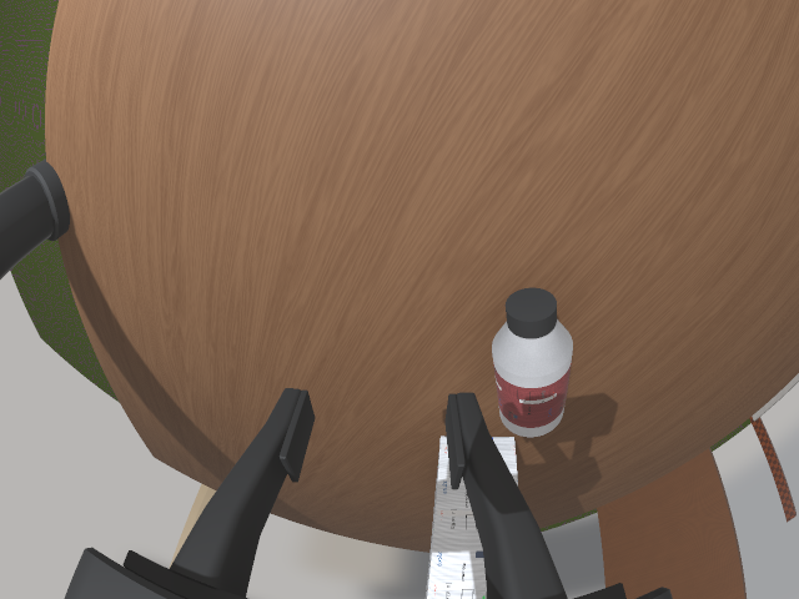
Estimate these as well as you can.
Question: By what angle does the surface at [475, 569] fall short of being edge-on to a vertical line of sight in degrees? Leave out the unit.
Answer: 0

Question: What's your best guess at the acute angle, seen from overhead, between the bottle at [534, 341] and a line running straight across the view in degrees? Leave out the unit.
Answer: 73

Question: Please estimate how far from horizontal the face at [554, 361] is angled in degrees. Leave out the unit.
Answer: 40

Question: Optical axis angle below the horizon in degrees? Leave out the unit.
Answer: 52

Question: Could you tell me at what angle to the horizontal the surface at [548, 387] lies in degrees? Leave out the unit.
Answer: 14

